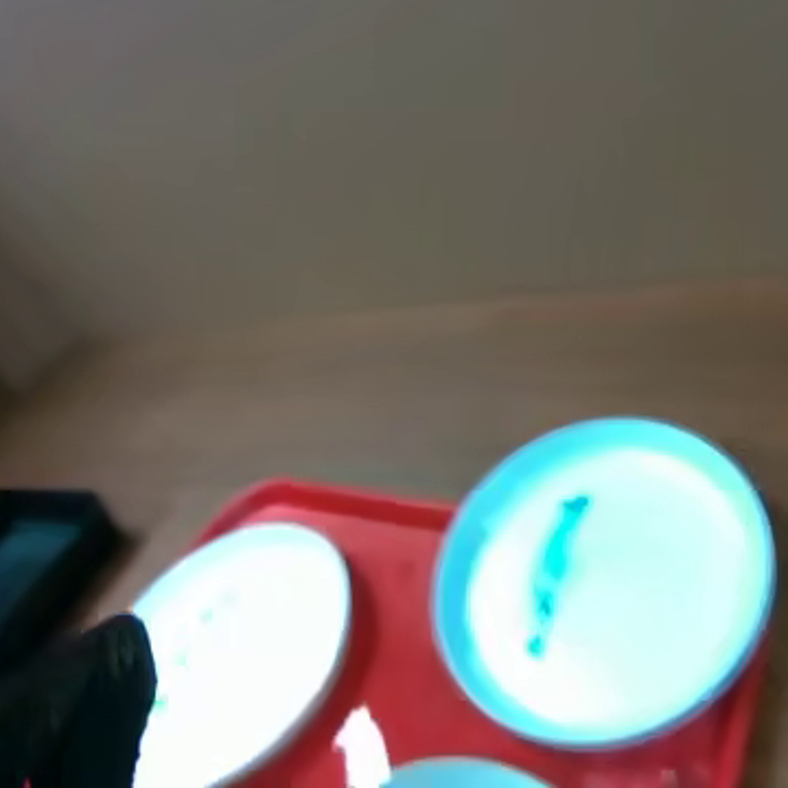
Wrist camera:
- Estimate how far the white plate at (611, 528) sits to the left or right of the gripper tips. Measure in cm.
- 6.5 cm right
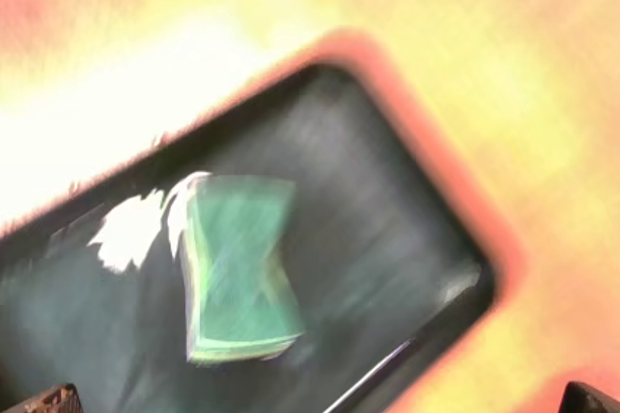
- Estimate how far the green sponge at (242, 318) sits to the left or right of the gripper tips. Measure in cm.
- 4.6 cm left
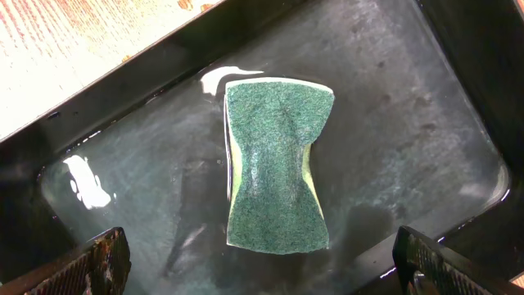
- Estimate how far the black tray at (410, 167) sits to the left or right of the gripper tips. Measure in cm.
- 9.3 cm right
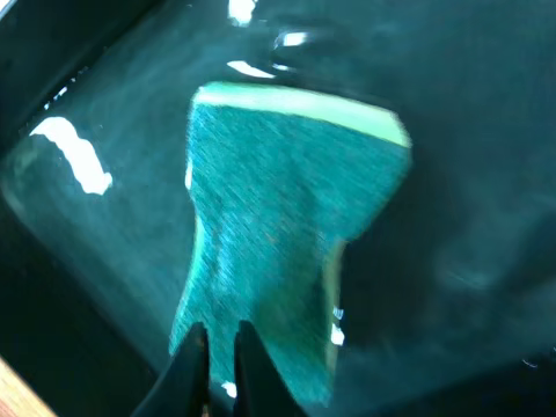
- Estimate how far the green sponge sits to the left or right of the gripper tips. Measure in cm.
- 2.1 cm right
